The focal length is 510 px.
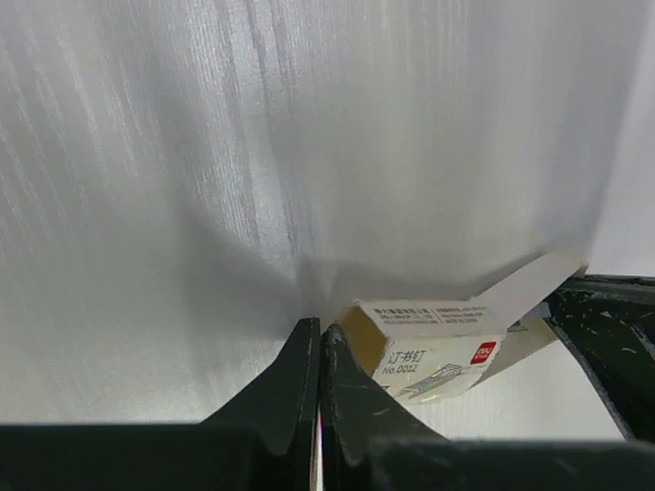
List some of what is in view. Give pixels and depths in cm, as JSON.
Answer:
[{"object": "small cream staple box", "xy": [427, 347], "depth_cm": 13.9}]

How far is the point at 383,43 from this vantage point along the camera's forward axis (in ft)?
0.41

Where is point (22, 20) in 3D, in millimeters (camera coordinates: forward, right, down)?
(91, -54, -40)

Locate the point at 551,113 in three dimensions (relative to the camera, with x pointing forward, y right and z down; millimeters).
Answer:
(157, 67, -40)

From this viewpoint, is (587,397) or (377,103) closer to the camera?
(377,103)

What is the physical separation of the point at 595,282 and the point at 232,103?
12.9 centimetres

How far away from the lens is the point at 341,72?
12.2 centimetres

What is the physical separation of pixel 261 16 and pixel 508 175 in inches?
3.54

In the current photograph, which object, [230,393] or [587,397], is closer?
[230,393]

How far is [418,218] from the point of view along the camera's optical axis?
0.15 metres

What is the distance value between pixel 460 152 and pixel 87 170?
9.7cm

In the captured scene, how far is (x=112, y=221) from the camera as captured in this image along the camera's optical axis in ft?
0.37

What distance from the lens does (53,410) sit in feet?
0.40

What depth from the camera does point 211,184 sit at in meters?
0.12

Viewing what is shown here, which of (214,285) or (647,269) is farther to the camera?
(647,269)

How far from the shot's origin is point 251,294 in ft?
0.44

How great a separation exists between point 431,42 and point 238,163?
5.7 cm

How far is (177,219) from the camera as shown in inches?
4.65
